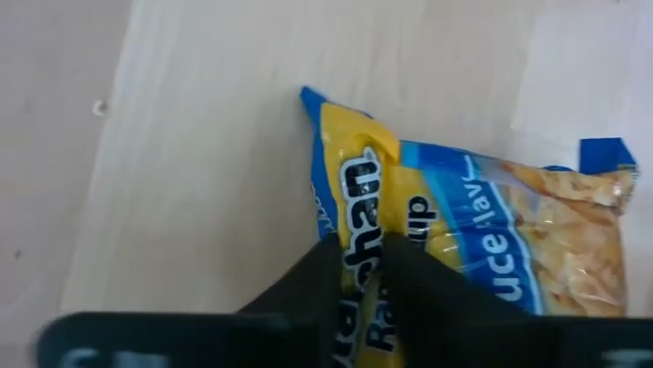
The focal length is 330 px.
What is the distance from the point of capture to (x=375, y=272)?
0.093m

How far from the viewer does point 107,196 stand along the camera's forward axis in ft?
0.323

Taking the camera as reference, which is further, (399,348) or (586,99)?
(586,99)

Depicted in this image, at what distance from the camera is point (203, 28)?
0.329ft

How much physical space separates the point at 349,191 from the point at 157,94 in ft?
0.212

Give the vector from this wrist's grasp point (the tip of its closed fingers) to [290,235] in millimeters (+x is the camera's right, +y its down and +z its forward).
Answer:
(-23, -3, 2)

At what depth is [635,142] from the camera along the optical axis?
139 mm

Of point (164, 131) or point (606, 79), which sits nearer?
point (164, 131)

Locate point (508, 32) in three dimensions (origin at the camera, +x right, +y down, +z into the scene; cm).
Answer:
(6.7, -5.8, 12.2)

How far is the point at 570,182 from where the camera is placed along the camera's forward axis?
0.095 metres

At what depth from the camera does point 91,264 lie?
0.099 meters

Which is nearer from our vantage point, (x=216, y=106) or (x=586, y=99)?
(x=216, y=106)

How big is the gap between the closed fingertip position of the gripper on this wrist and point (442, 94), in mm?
61

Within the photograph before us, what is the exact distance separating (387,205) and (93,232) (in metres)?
0.088

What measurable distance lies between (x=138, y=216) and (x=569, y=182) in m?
0.129

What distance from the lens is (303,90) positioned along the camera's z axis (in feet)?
0.347

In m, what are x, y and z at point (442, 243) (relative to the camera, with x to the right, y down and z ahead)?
(0.031, 0.016, 0.091)

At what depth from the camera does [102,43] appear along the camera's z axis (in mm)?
95

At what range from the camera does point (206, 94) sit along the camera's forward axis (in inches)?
4.01

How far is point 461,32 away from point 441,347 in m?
0.106

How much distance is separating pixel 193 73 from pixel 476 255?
0.098m

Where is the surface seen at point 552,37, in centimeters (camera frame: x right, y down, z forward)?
(8.6, -5.8, 12.6)

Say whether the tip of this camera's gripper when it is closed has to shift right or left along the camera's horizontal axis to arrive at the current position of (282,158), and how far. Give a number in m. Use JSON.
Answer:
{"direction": "left", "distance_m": 0.026}

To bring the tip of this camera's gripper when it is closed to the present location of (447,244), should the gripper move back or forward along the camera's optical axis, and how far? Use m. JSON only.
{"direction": "back", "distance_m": 0.019}

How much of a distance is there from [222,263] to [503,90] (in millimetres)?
119
